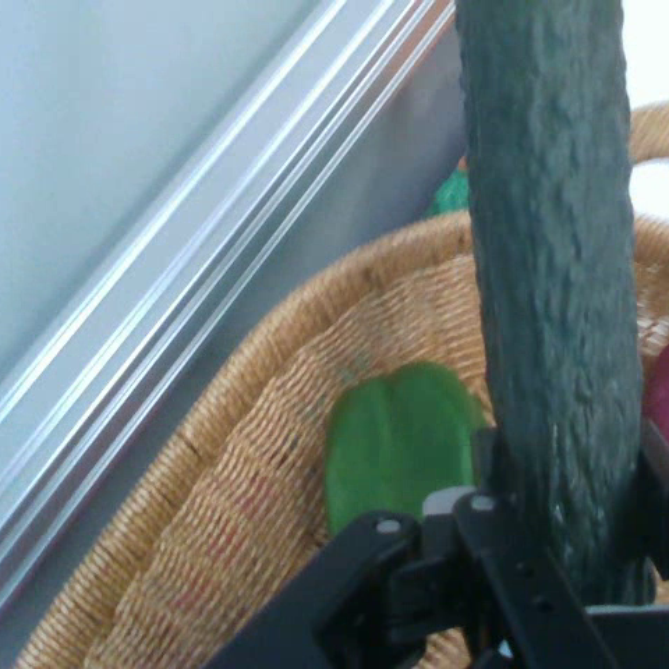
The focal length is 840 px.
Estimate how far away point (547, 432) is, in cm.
14.7
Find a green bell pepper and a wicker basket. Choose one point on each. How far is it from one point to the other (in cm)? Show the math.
Green bell pepper: at (400, 428), depth ≈ 31.1 cm
Wicker basket: at (223, 516), depth ≈ 34.0 cm
Difference across the image ≈ 8.1 cm
Depth difference = 34.0 - 31.1 = 2.9 cm
Total distance = sqrt(difference across the image^2 + depth difference^2) = sqrt(8.1^2 + 2.9^2) = 8.6 cm
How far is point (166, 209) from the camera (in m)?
0.359
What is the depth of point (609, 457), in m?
0.149
